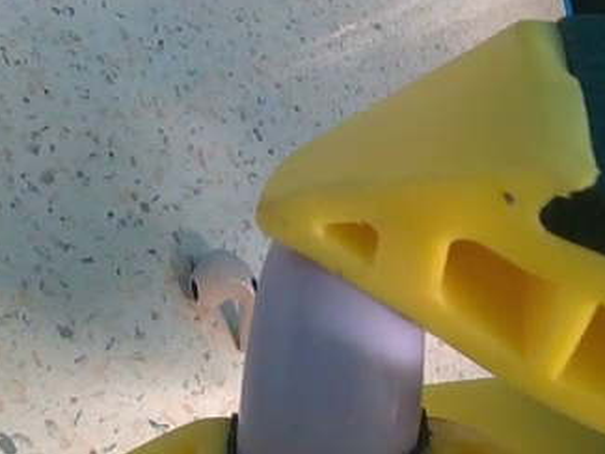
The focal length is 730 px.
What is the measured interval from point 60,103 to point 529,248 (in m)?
0.138

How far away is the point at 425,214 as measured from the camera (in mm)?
68

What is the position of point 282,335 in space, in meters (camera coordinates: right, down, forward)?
(-0.002, 0.011, 0.076)

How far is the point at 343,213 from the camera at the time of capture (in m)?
0.075

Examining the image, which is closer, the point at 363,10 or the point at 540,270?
the point at 540,270

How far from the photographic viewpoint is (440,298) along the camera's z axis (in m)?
0.073

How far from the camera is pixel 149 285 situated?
18.4 cm

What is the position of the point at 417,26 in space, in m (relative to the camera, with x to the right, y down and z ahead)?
(0.059, -0.102, 0.365)

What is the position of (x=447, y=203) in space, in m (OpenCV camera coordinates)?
(0.013, -0.002, 0.066)

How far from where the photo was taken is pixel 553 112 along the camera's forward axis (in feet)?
0.213

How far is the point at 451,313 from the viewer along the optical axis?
7.3 cm

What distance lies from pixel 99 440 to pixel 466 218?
12.4 cm

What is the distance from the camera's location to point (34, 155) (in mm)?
164

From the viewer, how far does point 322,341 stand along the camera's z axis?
7.4 centimetres

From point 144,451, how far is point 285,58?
196 millimetres

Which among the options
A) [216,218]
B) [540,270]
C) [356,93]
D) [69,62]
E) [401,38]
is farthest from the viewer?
[401,38]

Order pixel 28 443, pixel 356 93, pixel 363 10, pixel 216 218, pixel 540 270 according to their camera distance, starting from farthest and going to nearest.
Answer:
pixel 363 10 > pixel 356 93 > pixel 216 218 > pixel 28 443 > pixel 540 270

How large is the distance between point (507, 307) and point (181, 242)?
134 millimetres

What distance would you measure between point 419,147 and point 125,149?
0.423ft

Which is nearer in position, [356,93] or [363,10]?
[356,93]

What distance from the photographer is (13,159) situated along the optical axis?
0.159 m

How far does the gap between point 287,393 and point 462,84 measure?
0.037 meters
